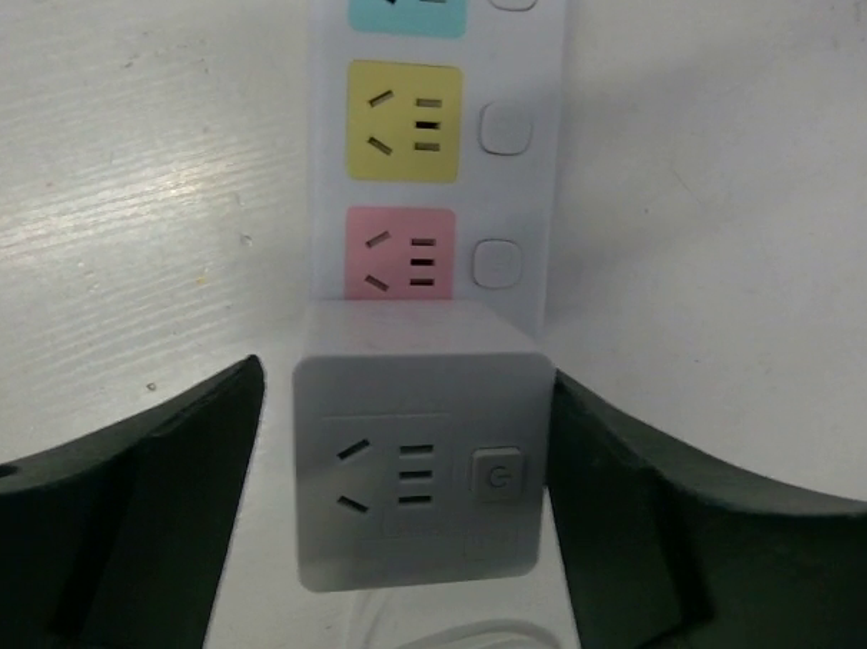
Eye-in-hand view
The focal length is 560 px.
If the picture loses rows of pixels from its bottom, does the plug located at column 424, row 398 outlast the power strip located at column 437, row 56? No
Does a band rising from the image's bottom edge touch the power strip located at column 437, row 56 before it touches the plug located at column 424, row 398? No
